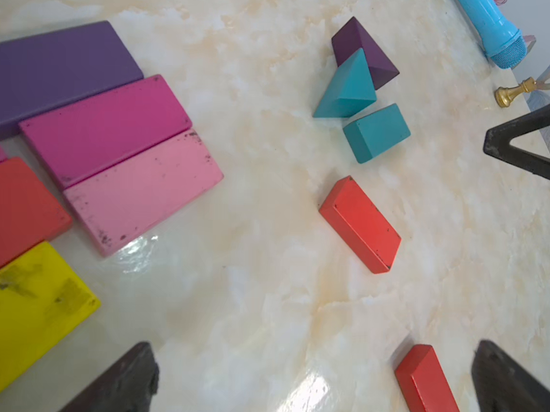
How wide is the teal block at (374, 133) where the fingers would close on it?

approximately 1.1 inches

